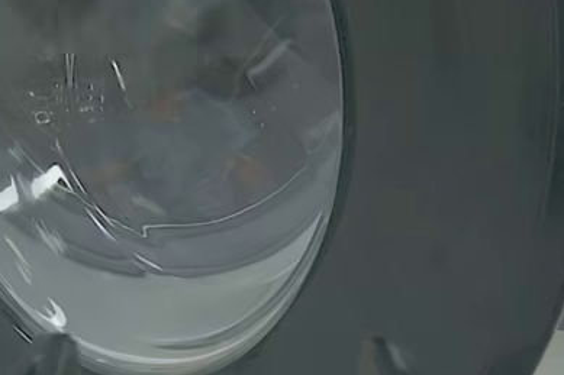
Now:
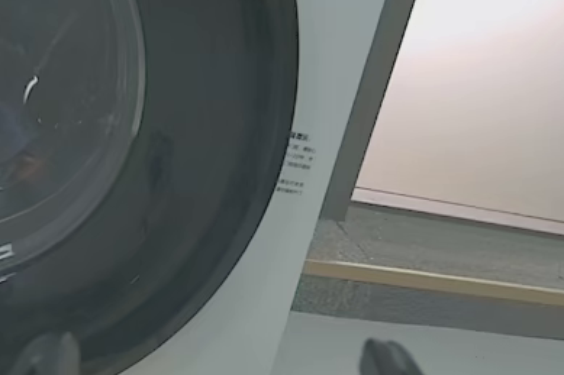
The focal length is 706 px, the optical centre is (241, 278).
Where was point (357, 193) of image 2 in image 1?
hidden
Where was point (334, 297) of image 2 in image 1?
hidden
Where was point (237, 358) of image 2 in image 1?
hidden
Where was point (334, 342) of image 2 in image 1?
hidden
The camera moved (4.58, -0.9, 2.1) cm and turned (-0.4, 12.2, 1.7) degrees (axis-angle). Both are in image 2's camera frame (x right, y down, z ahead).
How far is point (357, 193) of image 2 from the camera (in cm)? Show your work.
Match in image 1: hidden, so can't triangulate
Depth by eye ≈ 156.2 cm
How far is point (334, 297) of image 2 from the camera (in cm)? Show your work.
Match in image 1: hidden, so can't triangulate
Depth by eye ≈ 136.9 cm
